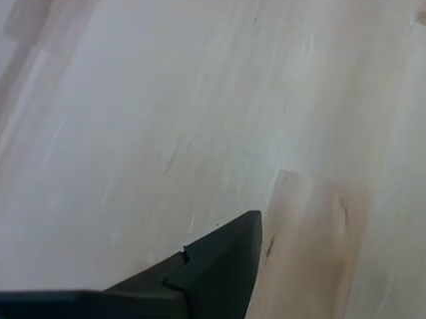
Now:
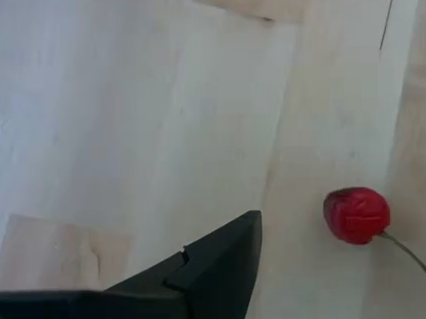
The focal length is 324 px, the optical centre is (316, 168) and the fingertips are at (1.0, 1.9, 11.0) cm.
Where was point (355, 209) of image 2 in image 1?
out of view
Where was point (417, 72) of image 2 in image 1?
out of view
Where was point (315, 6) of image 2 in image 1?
out of view
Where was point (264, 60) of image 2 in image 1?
out of view
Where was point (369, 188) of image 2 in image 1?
out of view
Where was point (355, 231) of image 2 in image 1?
out of view
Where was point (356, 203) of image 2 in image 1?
out of view
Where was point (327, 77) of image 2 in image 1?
out of view
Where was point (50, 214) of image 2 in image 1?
[310, 171]
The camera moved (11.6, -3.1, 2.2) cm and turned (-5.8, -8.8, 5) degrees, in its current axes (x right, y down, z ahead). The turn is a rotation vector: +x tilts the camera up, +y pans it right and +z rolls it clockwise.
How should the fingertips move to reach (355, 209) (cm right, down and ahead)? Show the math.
Match in image 1: out of view, so can't triangulate
Depth ≈ 11.3 cm
Right of the camera = (x - centre x) · depth / focal length = (355 - 316) · 11.3 / 324 = 1.4 cm
Down from the camera = (y - centre y) · depth / focal length = (209 - 168) · 11.3 / 324 = 1.4 cm
From the fingertips = (right, down, depth) - fingertips = (1.4, 1.4, 11.3) - (1.0, 1.9, 11.0) = (0.4, -0.5, 0.3) cm
Between the fingers? yes
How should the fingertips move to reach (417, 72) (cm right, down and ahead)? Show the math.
Match in image 1: out of view, so can't triangulate
Depth ≈ 13.2 cm
Right of the camera = (x - centre x) · depth / focal length = (417 - 316) · 13.2 / 324 = 4.1 cm
Down from the camera = (y - centre y) · depth / focal length = (72 - 168) · 13.2 / 324 = -3.9 cm
From the fingertips = (right, down, depth) - fingertips = (4.1, -3.9, 13.2) - (1.0, 1.9, 11.0) = (3.1, -5.8, 2.2) cm
Between the fingers? no
